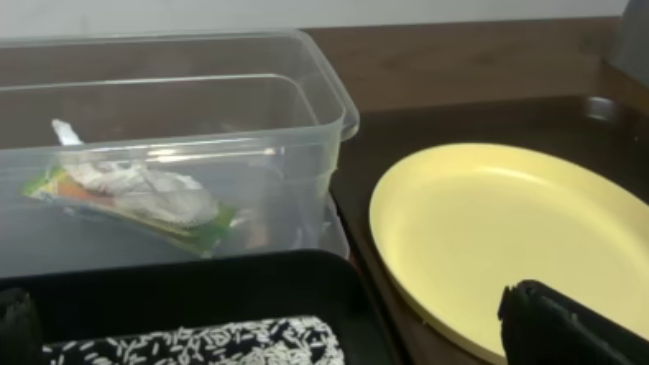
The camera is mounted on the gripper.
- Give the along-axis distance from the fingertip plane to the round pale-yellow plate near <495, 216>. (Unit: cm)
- 21.9 cm
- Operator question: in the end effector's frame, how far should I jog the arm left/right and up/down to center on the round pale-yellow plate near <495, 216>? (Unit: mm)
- right 151 mm / down 137 mm
